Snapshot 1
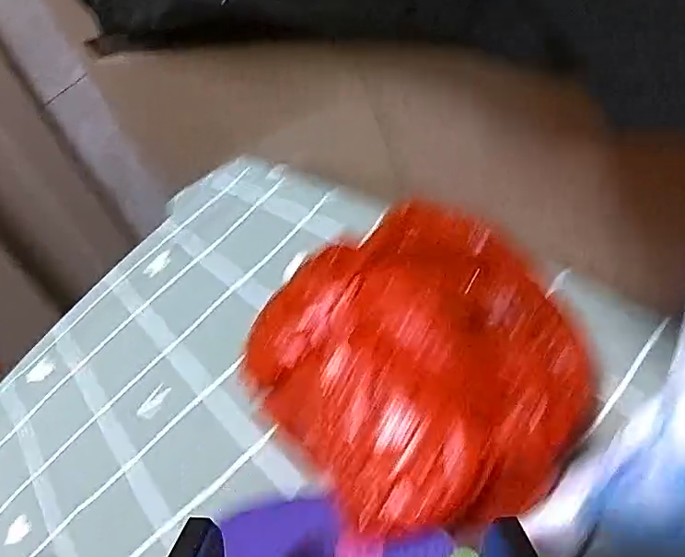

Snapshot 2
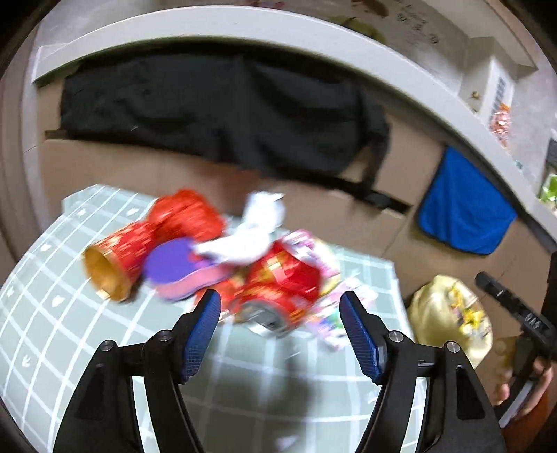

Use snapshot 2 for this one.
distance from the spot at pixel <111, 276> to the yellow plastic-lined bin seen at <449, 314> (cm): 52.5
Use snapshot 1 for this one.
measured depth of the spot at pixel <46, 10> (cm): 54.3
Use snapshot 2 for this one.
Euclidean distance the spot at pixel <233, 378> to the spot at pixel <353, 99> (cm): 33.8
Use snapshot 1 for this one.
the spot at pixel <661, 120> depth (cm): 8.3
